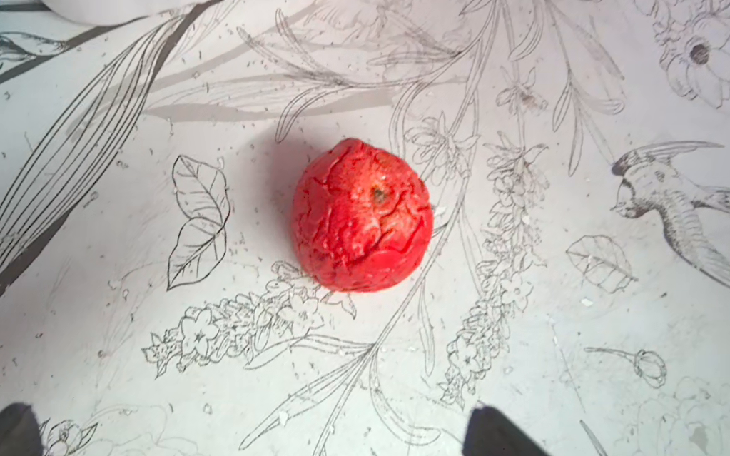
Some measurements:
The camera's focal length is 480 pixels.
line length pixel (553,48) to the bare apple at (362,215)	9.5 inches.
pixel (553,48) depth	14.7 inches.
nearer the camera, the bare apple at (362,215) or pixel (656,330)	The bare apple at (362,215).
pixel (394,219) vs pixel (327,401) closest	Pixel (394,219).
